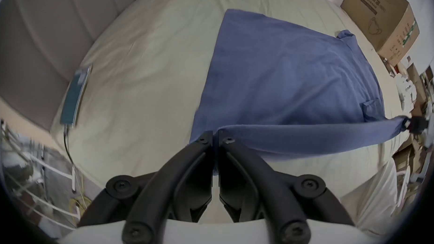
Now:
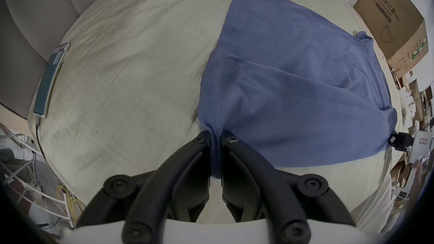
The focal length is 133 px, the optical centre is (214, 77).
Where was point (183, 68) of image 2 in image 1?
[188, 81]
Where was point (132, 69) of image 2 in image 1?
[152, 84]
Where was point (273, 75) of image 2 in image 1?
[252, 81]
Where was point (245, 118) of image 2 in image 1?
[232, 111]
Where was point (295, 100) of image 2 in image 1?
[270, 97]
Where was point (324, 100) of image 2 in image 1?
[295, 96]
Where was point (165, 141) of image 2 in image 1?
[179, 129]
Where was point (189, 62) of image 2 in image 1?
[192, 77]
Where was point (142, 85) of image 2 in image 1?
[161, 94]
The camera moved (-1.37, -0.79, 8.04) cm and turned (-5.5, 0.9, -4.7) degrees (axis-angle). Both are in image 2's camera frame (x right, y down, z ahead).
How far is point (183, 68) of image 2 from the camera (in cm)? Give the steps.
Same point in image 1: (188, 81)
Lens distortion: small
Corrected for the turn = (188, 81) rotated by (5.5, -0.9, 4.7) degrees = (186, 66)
Shift in x = 186 - 183 = 3 px, too small to triangulate
Estimated depth ≈ 16.8 cm
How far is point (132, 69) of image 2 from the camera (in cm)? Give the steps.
Same point in image 1: (152, 84)
Lens distortion: too large to triangulate
Estimated depth ≈ 16.0 cm
